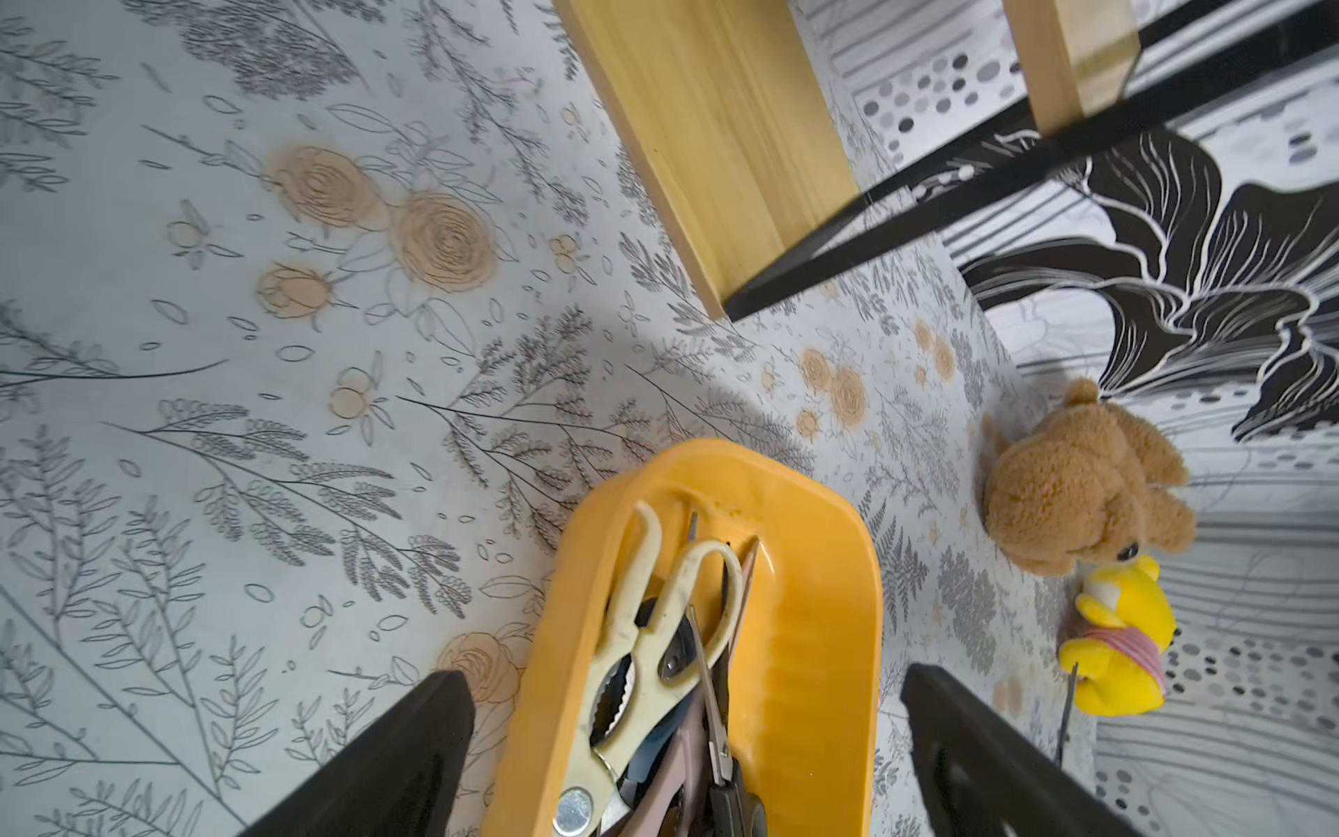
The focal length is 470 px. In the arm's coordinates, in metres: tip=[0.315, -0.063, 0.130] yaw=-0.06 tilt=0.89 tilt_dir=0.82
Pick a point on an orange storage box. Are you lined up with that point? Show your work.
Orange storage box: pixel (811, 635)
Going straight down, the gripper lands at: (492, 599)
Error right in the picture: about 0.160 m
Error up in the picture: about -0.029 m
Picture right, in the arm's axes = (cos(yaw), sin(yaw)) = (cos(-0.06), sin(-0.06)) = (0.998, -0.060)
Picture up, in the arm's axes = (-sin(yaw), cos(yaw)) = (0.060, 0.998)
Move = error right * picture right + error up * picture up = 0.160 * (0.998, -0.060) + (-0.029) * (0.060, 0.998) = (0.158, -0.039) m
New position = tip + move = (0.315, -0.063) + (0.158, -0.039) = (0.473, -0.102) m
Length of the move = sqrt(0.158^2 + (-0.039)^2) = 0.163 m
Lined up (within 0.02 m)? 0.163 >= 0.02, so no
